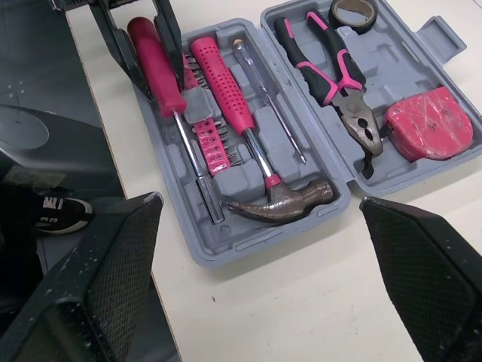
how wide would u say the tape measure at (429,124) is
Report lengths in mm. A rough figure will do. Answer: ~61 millimetres
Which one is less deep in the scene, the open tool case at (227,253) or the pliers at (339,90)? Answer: The open tool case
